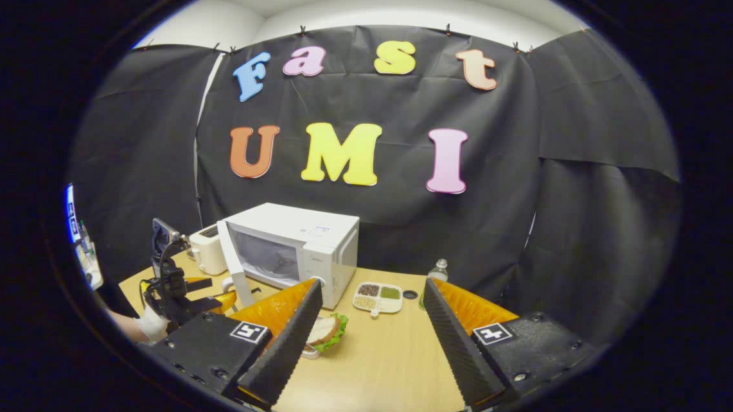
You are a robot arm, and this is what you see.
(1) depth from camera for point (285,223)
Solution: 647 millimetres.
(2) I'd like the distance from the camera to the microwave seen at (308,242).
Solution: 532 millimetres.
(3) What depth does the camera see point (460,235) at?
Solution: 832 millimetres.
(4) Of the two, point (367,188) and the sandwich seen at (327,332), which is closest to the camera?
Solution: The sandwich seen at (327,332).
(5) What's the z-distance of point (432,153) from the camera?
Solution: 802 millimetres.
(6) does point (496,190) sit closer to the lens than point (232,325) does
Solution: No.
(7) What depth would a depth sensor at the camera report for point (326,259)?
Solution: 498 millimetres.
